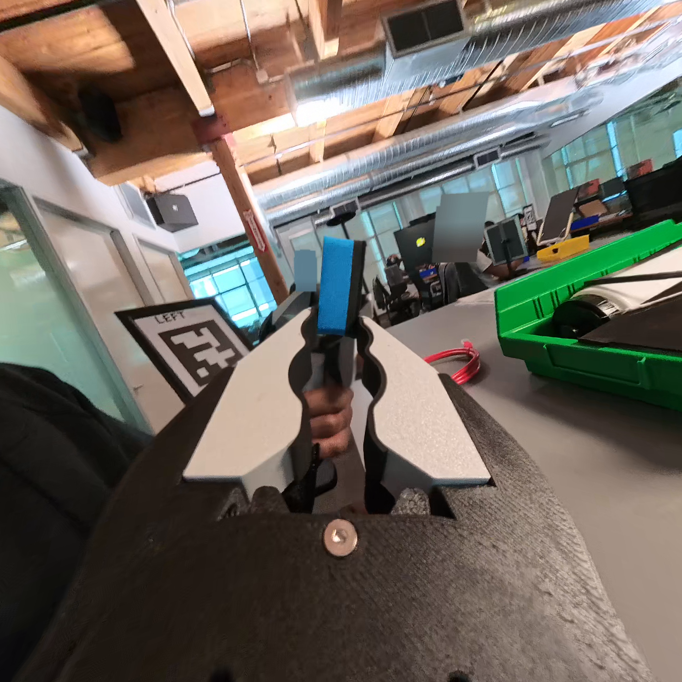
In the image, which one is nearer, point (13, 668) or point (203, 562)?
point (203, 562)

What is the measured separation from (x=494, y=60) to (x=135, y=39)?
3.139m

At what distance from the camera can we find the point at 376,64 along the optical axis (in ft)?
7.731

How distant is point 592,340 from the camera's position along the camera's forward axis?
0.229 meters

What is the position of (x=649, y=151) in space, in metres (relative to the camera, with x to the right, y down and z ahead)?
(5.368, -3.295, 4.985)

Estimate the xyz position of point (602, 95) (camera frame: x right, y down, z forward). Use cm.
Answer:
(448.1, -421.3, 490.7)

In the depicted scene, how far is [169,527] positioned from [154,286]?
12.348ft

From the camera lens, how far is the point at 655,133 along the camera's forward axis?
4.904 meters

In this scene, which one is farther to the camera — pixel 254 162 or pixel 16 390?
pixel 254 162

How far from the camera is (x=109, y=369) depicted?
2112mm

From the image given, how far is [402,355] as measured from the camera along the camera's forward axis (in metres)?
0.104

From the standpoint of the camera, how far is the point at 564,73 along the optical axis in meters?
4.637

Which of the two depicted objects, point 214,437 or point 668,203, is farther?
point 668,203

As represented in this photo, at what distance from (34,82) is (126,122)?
60.2 centimetres

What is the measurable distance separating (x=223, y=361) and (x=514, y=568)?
703mm

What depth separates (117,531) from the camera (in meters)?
0.054

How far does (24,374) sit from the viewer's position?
1.070ft
